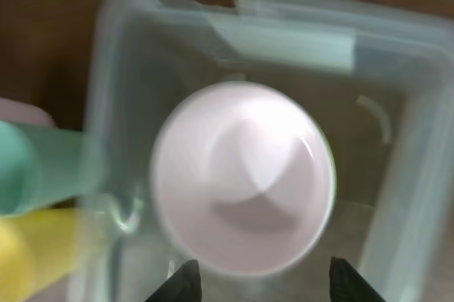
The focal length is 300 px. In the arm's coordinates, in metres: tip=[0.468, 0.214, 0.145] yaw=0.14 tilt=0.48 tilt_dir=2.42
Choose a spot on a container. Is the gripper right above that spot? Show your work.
Container: pixel (381, 68)
Going straight down, the gripper lands at: (312, 207)
Offset right in the picture ≈ 0.039 m
Offset up in the picture ≈ 0.086 m
Picture right, in the arm's axes = (cos(yaw), sin(yaw)) = (cos(0.14), sin(0.14)) = (0.990, 0.140)
Picture up, in the arm's axes = (-sin(yaw), cos(yaw)) = (-0.140, 0.990)
Move = offset right * picture right + offset up * picture up = 0.039 * (0.990, 0.140) + 0.086 * (-0.140, 0.990) = (0.027, 0.091) m
New position = tip + move = (0.468, 0.214) + (0.027, 0.091) = (0.495, 0.305) m
Distance to move = sqrt(0.027^2 + 0.091^2) = 0.095 m
Lined up (within 0.02 m)? 0.095 >= 0.02, so no
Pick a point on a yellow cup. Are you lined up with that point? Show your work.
Yellow cup: pixel (23, 255)
Going straight down, the gripper lands at: (312, 207)
Offset right in the picture ≈ -0.224 m
Offset up in the picture ≈ -0.048 m
Picture right, in the arm's axes = (cos(yaw), sin(yaw)) = (cos(0.14), sin(0.14)) = (0.990, 0.140)
Picture up, in the arm's axes = (-sin(yaw), cos(yaw)) = (-0.140, 0.990)
Move = offset right * picture right + offset up * picture up = -0.224 * (0.990, 0.140) + (-0.048) * (-0.140, 0.990) = (-0.215, -0.079) m
New position = tip + move = (0.468, 0.214) + (-0.215, -0.079) = (0.253, 0.135) m
Distance to move = sqrt((-0.215)^2 + (-0.079)^2) = 0.229 m
Lined up (within 0.02 m)? 0.229 >= 0.02, so no
